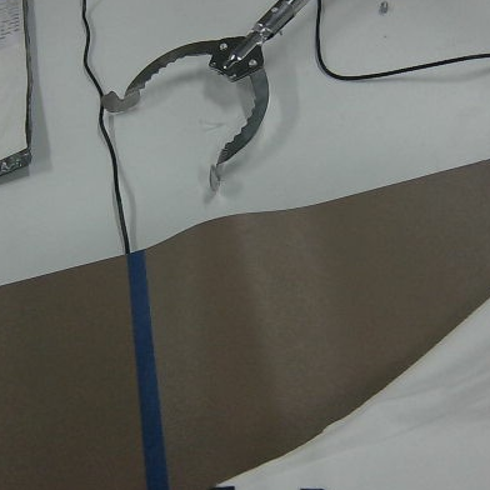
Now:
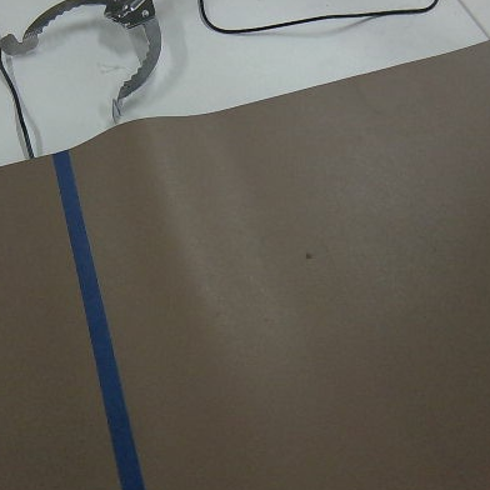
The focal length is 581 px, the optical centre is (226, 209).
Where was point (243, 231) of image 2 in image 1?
[341, 373]
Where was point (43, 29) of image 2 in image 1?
[145, 84]
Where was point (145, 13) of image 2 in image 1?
[253, 62]
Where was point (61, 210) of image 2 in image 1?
[129, 327]
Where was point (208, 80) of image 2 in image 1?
[321, 138]
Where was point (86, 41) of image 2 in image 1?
[190, 95]
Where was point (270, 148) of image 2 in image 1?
[383, 256]
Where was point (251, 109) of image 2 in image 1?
[361, 202]
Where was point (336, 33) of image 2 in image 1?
[481, 75]
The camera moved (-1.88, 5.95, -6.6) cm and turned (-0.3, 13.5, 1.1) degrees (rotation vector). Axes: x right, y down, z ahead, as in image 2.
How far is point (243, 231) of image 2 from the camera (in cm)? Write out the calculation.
In image 1: (341, 373)
Lens distortion: small
Without the rotation = (341, 373) rotated by (0.3, -13.5, -1.1) degrees = (206, 366)
Disparity in y = 366 - 231 = 135 px
Pixels from centre = 366 - 209 = 157 px
Depth = (focal length · move down - pixels from centre · move ahead) / disparity = (581 · 5.95 - 157 · (-6.6)) / 135 = (3456.95 - (-1036.2)) / 135 = 4493.15 / 135 = 33.3 cm
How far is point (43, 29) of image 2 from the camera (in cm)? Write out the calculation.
In image 1: (145, 84)
Lens distortion: small
Without the rotation = (145, 84) rotated by (0.3, -13.5, -1.1) degrees = (-5, 76)
Disparity in x = -5 - 43 = -48 px
Pixels from centre = -5 - 226 = -231 px
Depth = (focal length · move right - pixels from centre · move ahead) / disparity = (581 · (-1.88) - (-231) · (-6.6)) / (-48) = (-1092.28 - 1524.6) / (-48) = -2616.88 / (-48) = 54.5 cm
